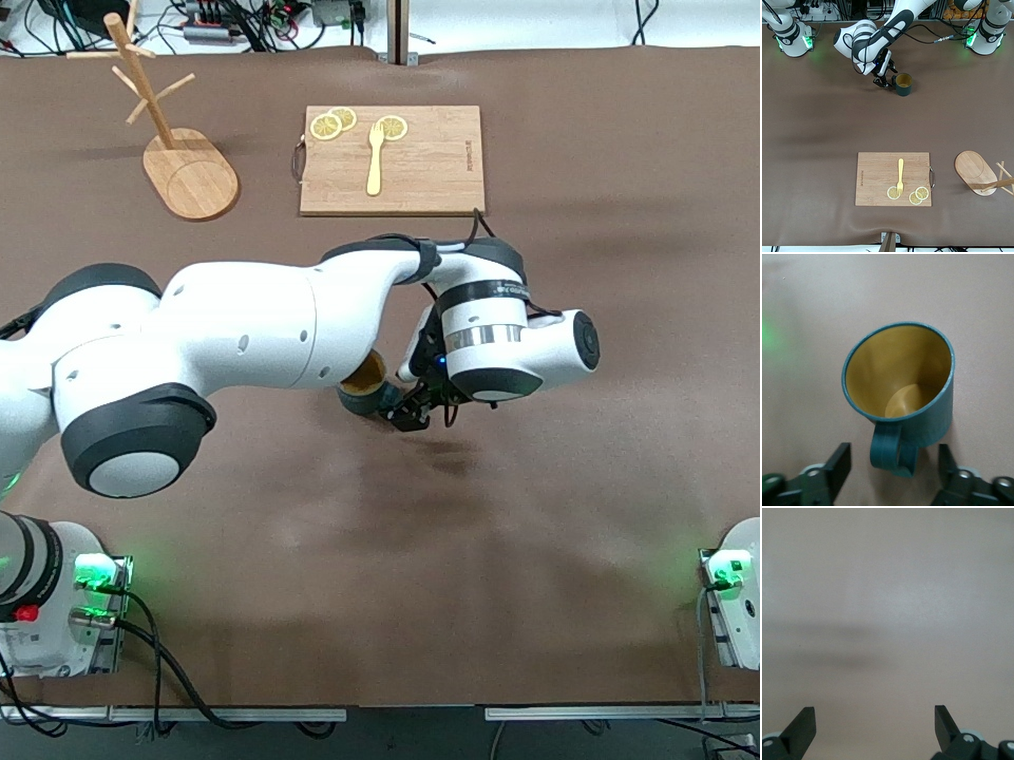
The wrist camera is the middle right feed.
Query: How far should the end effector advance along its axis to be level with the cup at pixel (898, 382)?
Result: 0.067m
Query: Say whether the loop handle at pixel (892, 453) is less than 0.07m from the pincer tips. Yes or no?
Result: Yes
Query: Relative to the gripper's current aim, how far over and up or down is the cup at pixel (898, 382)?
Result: Right 0.000m, up 0.056m
